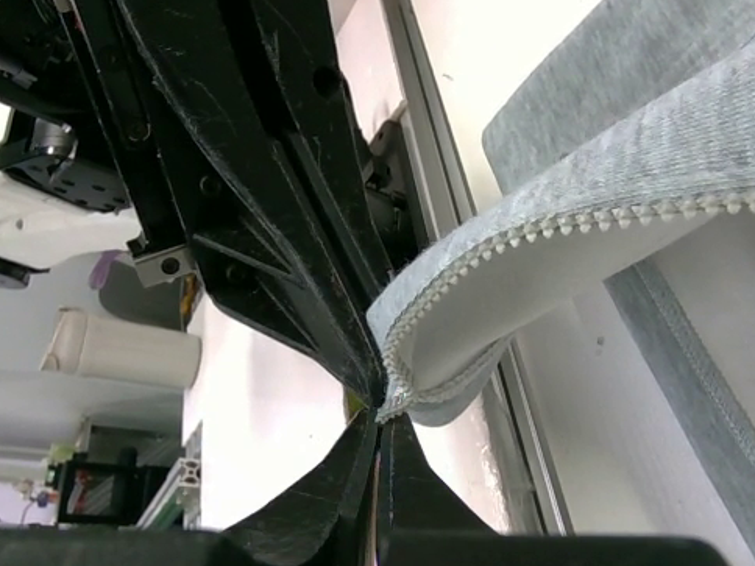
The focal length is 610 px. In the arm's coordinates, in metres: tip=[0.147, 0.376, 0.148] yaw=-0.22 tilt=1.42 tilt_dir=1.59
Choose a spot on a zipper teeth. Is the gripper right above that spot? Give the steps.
Zipper teeth: at (398, 399)
Going straight down, the gripper lands at: (702, 483)
Error right in the image ≈ 0.012 m, ignoring height (the point only appears left of the landing spot because of the viewpoint)
Error up in the image ≈ 0.003 m
Image right, in the arm's axes = (cos(yaw), sin(yaw)) = (cos(-0.22), sin(-0.22)) = (0.976, -0.218)
Image up, in the arm's axes = (-sin(yaw), cos(yaw)) = (0.218, 0.976)
Move = error right · image right + error up · image up = 0.012 · (0.976, -0.218) + 0.003 · (0.218, 0.976) = (0.012, 0.000) m
Goal = tip + move = (0.147, 0.376) + (0.012, 0.000) = (0.159, 0.376) m
Distance to move = √(0.012² + 0.000²) = 0.012 m
Lined up (within 0.02 m)? 0.012 < 0.02, so yes
